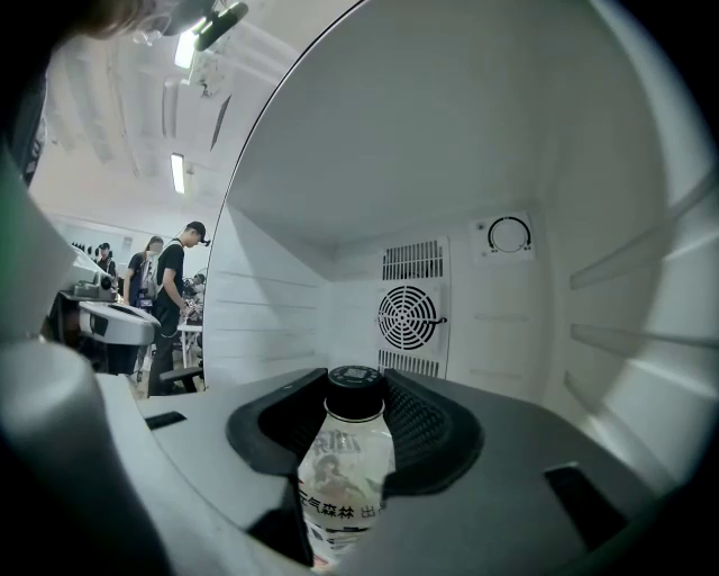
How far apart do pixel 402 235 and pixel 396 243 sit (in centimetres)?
1.5

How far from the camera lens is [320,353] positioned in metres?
0.320

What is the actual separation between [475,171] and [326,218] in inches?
7.64

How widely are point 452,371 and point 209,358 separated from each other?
0.320 meters

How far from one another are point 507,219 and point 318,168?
0.684ft

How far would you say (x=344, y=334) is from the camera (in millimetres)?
295

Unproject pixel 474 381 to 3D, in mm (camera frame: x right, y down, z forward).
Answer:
(128, 107, 152)

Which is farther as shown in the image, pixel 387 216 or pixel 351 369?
pixel 387 216

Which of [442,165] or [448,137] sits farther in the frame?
[442,165]

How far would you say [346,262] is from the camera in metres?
0.312

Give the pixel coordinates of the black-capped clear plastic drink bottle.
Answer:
(339, 467)

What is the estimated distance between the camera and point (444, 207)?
17.6cm

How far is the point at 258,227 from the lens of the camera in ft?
0.788

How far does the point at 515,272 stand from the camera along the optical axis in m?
0.140

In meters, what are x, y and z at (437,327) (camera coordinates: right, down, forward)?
(0.093, 0.051, 0.189)

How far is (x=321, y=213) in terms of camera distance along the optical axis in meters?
0.224

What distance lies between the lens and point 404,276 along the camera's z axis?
0.748 ft

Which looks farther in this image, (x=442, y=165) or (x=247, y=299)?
(x=247, y=299)
